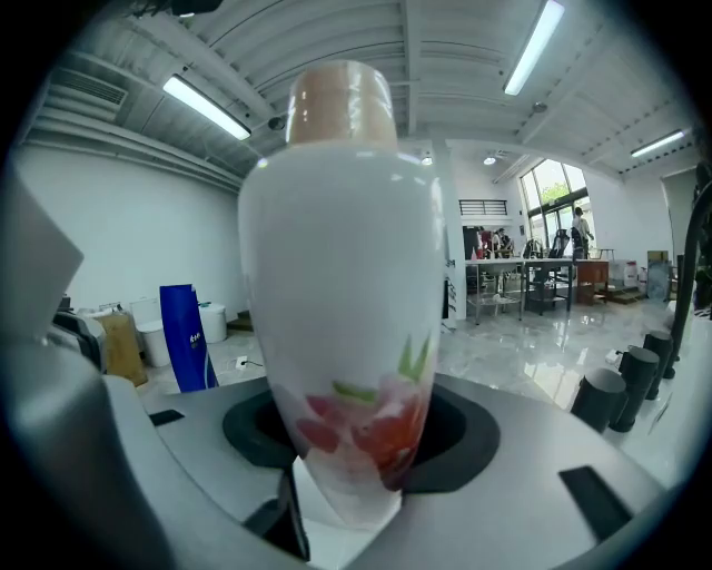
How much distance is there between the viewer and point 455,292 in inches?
67.02

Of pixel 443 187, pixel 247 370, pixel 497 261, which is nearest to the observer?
pixel 247 370

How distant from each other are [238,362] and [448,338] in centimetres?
220.7

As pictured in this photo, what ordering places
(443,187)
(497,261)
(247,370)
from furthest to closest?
(443,187) → (497,261) → (247,370)

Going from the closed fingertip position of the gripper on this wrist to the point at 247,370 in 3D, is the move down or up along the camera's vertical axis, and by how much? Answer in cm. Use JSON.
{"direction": "down", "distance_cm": 73.4}

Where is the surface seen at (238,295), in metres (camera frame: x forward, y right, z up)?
(2.808, -2.288, -0.202)

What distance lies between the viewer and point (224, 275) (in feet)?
8.299

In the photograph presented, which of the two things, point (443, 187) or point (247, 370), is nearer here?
point (247, 370)

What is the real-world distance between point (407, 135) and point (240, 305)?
407.7 cm

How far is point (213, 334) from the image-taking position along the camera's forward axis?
1777mm

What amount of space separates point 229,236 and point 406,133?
348.1 centimetres

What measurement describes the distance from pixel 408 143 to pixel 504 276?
2.450 meters

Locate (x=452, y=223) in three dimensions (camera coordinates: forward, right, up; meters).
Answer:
(1.987, 1.245, 0.821)

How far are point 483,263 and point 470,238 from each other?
0.593 metres

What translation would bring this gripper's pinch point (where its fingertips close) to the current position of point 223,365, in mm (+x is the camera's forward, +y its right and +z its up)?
(1213, -1352, -758)

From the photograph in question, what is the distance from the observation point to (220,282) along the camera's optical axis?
2454 mm

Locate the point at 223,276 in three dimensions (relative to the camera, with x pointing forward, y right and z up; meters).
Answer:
(2.502, -2.398, 0.148)

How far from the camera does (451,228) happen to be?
199.9 cm

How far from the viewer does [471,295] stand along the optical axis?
227.5 centimetres

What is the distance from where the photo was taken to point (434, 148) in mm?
1913

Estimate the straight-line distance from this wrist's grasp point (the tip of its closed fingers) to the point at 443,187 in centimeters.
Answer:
260.4

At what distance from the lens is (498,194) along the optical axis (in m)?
3.315

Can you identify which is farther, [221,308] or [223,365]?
[221,308]

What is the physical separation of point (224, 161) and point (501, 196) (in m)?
6.160

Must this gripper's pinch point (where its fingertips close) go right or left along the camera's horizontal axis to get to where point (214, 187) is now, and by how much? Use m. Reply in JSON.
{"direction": "left", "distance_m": 2.593}

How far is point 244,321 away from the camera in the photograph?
97.65 inches
